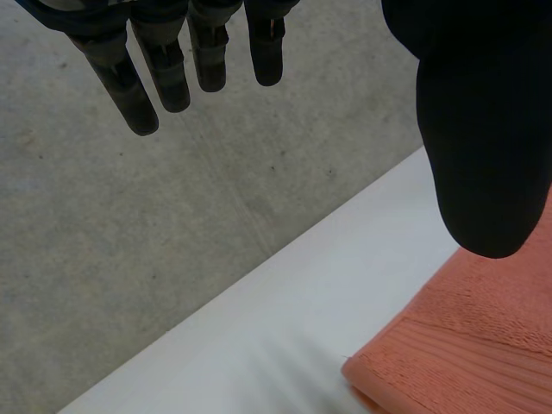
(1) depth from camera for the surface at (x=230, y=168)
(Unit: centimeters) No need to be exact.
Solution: 67 centimeters
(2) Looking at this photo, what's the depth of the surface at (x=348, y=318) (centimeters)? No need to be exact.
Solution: 36 centimeters
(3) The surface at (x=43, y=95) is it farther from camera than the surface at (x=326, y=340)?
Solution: yes
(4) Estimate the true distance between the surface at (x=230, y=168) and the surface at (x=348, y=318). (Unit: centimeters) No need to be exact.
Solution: 41 centimeters
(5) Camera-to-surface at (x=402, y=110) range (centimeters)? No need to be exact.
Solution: 82 centimeters
